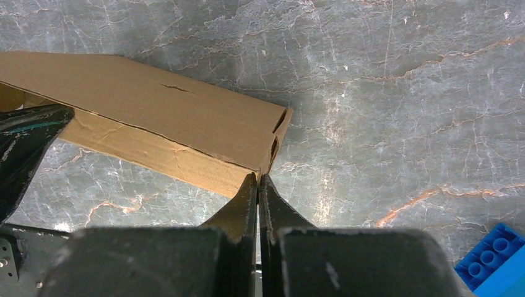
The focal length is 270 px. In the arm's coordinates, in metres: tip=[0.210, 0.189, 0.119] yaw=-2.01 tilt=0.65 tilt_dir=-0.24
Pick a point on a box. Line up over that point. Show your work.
Box: pixel (157, 119)
Where the gripper would land: (277, 138)
Error right in the picture: about -0.062 m
Error up in the picture: about 0.031 m
Picture right, in the arm's axes = (cos(yaw), sin(yaw)) = (cos(-2.01), sin(-2.01)) = (-0.425, -0.905)
Picture up, in the arm's axes = (-sin(yaw), cos(yaw)) = (0.905, -0.425)
Move = error right * picture right + error up * picture up = -0.062 * (-0.425, -0.905) + 0.031 * (0.905, -0.425) = (0.054, 0.043) m
Target = tip + move = (0.210, 0.189) + (0.054, 0.043) = (0.264, 0.232) m
Length of the move = sqrt(0.054^2 + 0.043^2) = 0.069 m
Lined up already (within 0.02 m)? 0.069 >= 0.02, so no
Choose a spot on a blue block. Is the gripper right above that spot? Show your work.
Blue block: pixel (489, 269)
Where the gripper would land: (277, 138)
Error right in the picture: about 0.196 m
Error up in the picture: about -0.113 m
Picture right, in the arm's axes = (cos(yaw), sin(yaw)) = (cos(-2.01), sin(-2.01)) = (-0.425, -0.905)
Picture up, in the arm's axes = (-sin(yaw), cos(yaw)) = (0.905, -0.425)
Move = error right * picture right + error up * picture up = 0.196 * (-0.425, -0.905) + (-0.113) * (0.905, -0.425) = (-0.186, -0.129) m
Target = tip + move = (0.210, 0.189) + (-0.186, -0.129) = (0.024, 0.060) m
Length of the move = sqrt((-0.186)^2 + (-0.129)^2) = 0.226 m
Lined up (within 0.02 m)? 0.226 >= 0.02, so no
